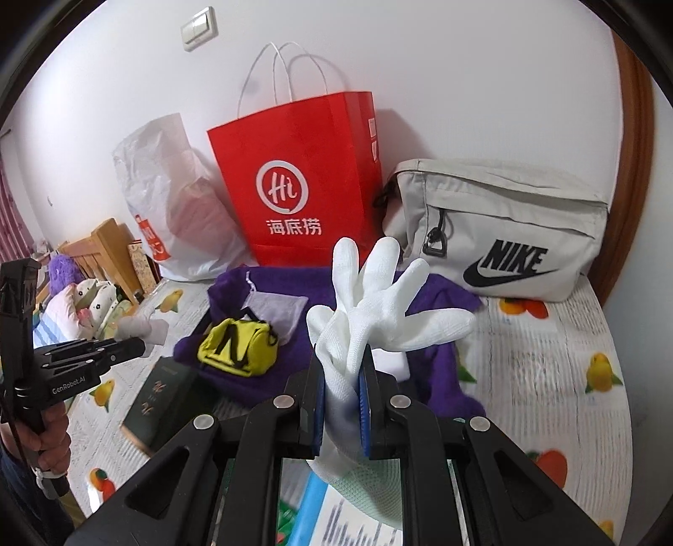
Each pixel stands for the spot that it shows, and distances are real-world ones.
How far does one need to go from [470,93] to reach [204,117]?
1.651 feet

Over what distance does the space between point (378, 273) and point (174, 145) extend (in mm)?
406

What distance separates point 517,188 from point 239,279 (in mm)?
438

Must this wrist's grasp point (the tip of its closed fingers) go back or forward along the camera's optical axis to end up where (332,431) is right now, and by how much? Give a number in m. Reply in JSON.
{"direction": "back", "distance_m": 0.031}

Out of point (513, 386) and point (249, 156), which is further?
point (249, 156)

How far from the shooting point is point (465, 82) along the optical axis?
270 mm

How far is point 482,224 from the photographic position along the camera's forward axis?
281mm

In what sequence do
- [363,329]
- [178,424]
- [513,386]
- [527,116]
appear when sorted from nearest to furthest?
[363,329] → [178,424] → [513,386] → [527,116]

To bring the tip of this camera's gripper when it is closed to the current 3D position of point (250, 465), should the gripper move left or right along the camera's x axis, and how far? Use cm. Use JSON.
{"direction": "left", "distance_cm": 2.3}

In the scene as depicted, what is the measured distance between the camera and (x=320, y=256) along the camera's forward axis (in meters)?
0.407

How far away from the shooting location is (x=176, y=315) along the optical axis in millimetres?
412

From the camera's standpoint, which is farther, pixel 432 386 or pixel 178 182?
pixel 178 182

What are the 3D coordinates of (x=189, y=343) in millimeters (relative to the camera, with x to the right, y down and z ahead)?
(-213, 80, 310)

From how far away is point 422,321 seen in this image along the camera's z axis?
121 millimetres

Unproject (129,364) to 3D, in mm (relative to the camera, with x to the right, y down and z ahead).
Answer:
(-382, 141, 333)

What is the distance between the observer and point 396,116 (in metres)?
0.343

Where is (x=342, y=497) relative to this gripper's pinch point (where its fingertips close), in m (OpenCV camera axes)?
(-0.001, 0.117, 0.013)

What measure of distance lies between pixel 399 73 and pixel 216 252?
439mm

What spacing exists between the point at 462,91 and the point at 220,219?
0.468 meters

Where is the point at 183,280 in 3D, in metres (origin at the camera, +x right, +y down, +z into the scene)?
(-0.336, -0.011, 0.477)

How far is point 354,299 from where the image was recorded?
12.4 cm

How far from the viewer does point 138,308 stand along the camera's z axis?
450mm

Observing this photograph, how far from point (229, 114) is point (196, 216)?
220mm

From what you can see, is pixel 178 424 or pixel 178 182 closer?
pixel 178 424

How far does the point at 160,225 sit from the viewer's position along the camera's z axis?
0.351 m

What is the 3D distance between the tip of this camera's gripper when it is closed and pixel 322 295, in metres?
0.258

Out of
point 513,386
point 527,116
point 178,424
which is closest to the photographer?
point 178,424
